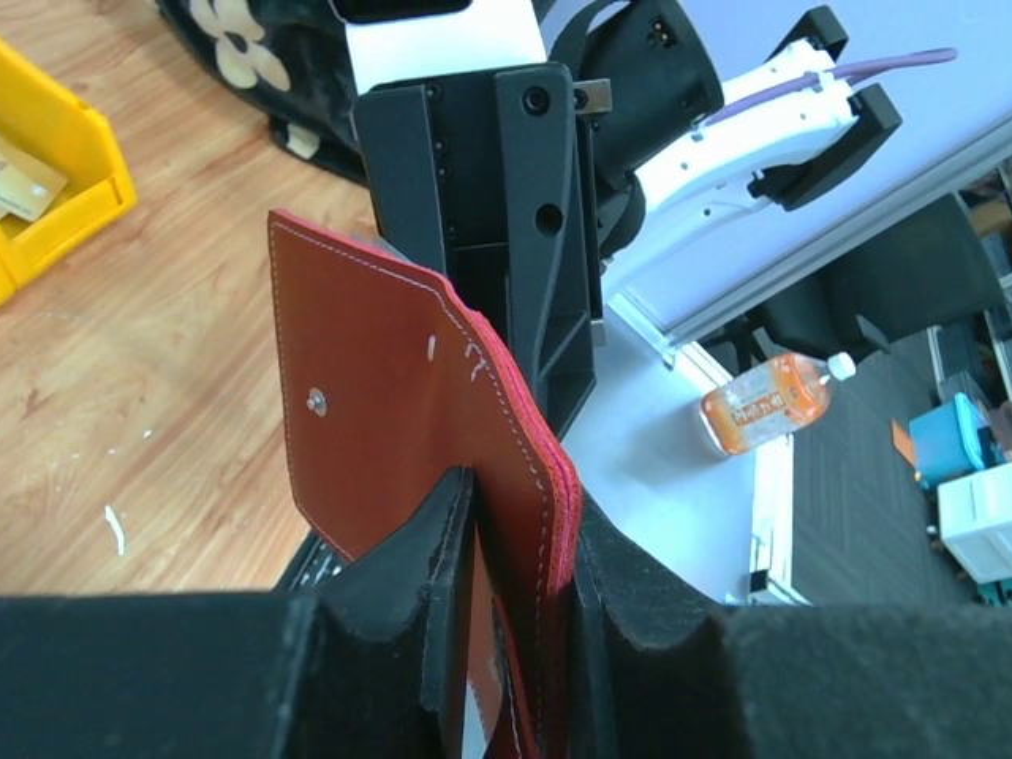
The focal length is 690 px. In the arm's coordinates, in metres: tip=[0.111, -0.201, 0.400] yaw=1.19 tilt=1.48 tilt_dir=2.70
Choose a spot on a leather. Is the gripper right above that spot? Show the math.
Leather: pixel (399, 359)
Where the gripper would land: (132, 695)
Gap right in the picture ≈ -0.027 m, ignoring height (the point only appears right of the landing spot because of the viewpoint)
Gap up in the picture ≈ 0.022 m
Picture right, in the arm's axes = (cos(yaw), sin(yaw)) = (cos(1.19), sin(1.19)) = (0.372, 0.928)
Picture up, in the arm's axes = (-sin(yaw), cos(yaw)) = (-0.928, 0.372)
Move = gap right · picture right + gap up · picture up = -0.027 · (0.372, 0.928) + 0.022 · (-0.928, 0.372) = (-0.030, -0.017) m
Goal = tip + move = (0.111, -0.201) + (-0.030, -0.017) = (0.081, -0.218) m
Length of the move = √((-0.030)² + (-0.017)²) = 0.034 m
Lined up (within 0.02 m)? 0.034 ≥ 0.02, so no
